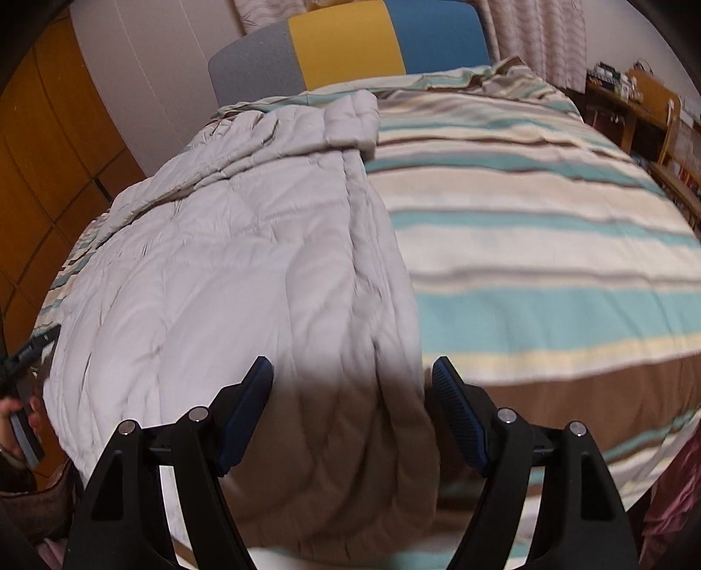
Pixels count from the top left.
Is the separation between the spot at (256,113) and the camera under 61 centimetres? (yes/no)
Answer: Yes
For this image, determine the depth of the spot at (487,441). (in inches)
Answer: Estimated at 2.5 inches.
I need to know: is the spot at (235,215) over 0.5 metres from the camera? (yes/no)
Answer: No
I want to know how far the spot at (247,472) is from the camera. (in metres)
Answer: Roughly 0.092 metres from the viewpoint.
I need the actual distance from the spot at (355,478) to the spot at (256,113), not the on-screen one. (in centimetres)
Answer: I get 55.9 centimetres.
